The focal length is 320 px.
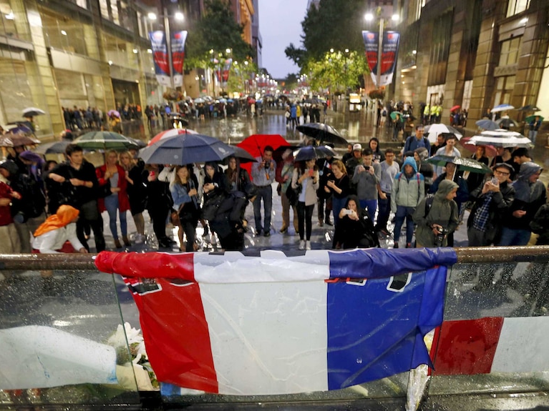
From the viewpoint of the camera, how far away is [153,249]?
6.67 m

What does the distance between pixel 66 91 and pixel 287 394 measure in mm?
30953

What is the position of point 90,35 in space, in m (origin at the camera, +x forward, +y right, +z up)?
(28.15, -15.82, 14.67)

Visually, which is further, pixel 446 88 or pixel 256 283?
pixel 446 88

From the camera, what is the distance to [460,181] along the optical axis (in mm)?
6050

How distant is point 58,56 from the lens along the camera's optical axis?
23.2 meters

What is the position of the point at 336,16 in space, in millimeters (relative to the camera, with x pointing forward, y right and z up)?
(40265, 7752, 23457)

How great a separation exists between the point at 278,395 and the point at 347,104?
58400 millimetres

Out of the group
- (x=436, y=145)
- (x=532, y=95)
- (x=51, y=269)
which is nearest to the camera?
(x=51, y=269)

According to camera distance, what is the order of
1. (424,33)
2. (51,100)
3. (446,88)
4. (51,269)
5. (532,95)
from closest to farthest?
(51,269) → (532,95) → (51,100) → (446,88) → (424,33)

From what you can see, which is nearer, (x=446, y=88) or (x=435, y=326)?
(x=435, y=326)

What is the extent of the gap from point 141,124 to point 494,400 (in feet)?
108

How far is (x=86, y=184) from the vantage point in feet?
18.5

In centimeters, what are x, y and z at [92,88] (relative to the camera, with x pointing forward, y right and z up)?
(2953, -1641, 1054)

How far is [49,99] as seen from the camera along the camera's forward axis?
21.6 metres

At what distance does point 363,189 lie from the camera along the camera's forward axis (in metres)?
6.31

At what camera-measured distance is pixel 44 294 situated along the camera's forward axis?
257cm

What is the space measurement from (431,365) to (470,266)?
34.2 inches

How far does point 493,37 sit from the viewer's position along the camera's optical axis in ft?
64.5

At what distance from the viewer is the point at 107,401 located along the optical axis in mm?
2830

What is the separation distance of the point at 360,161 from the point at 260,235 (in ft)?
9.19

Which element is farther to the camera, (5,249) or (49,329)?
(5,249)

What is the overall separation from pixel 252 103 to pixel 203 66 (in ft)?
38.0
